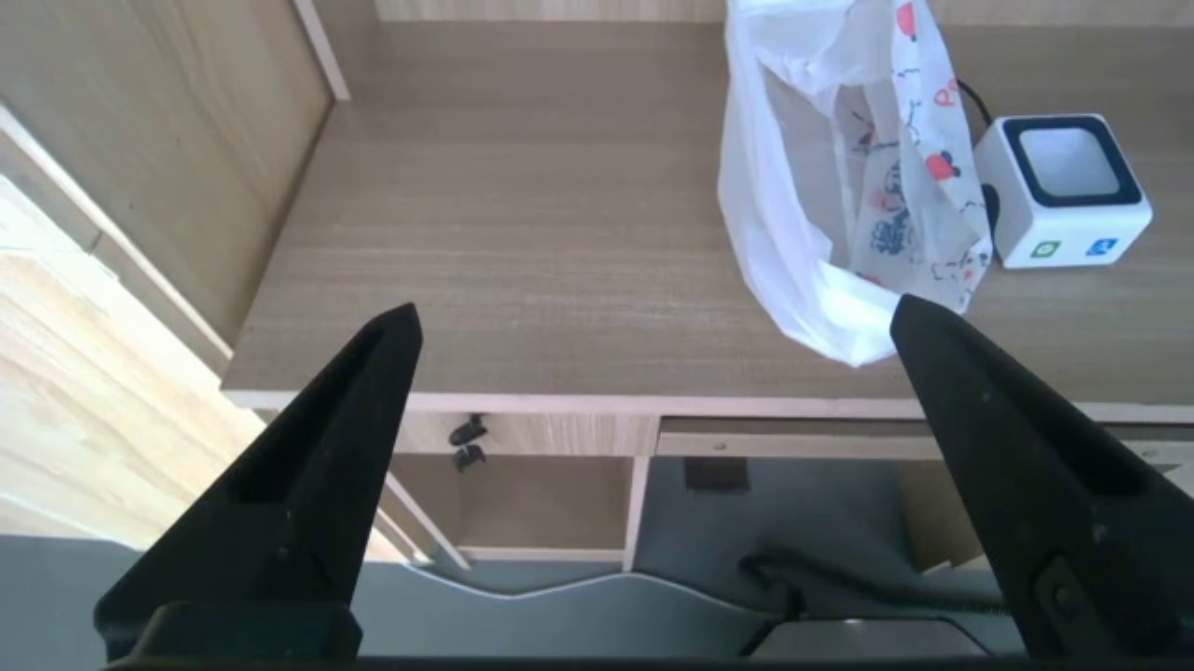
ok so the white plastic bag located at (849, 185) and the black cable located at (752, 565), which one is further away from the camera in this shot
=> the black cable
